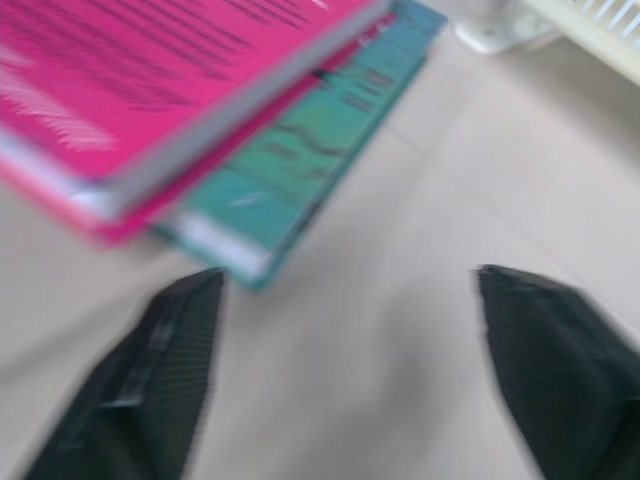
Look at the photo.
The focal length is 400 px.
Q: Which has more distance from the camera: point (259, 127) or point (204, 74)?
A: Point (259, 127).
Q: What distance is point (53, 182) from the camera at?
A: I'd say 4.1 inches.
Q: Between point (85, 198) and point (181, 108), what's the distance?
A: It's about 1.7 inches.
